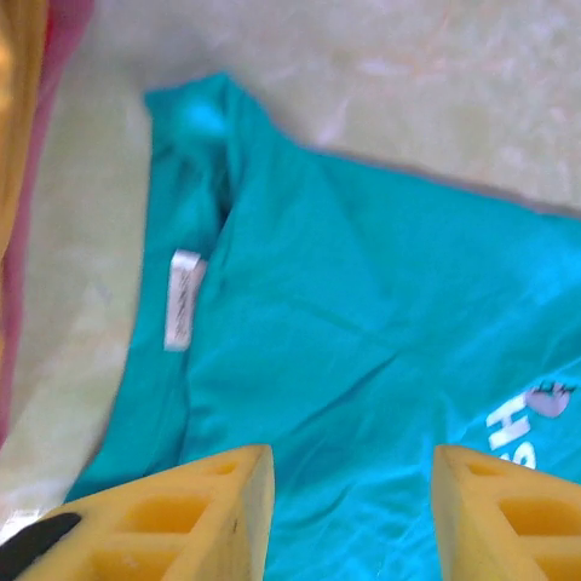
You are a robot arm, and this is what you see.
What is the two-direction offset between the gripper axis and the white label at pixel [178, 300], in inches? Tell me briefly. Go 3.1 in to the left and 1.4 in down.
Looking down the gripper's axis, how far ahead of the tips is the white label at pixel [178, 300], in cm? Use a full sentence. To be level with the white label at pixel [178, 300], the gripper must still advance 11.5 cm.
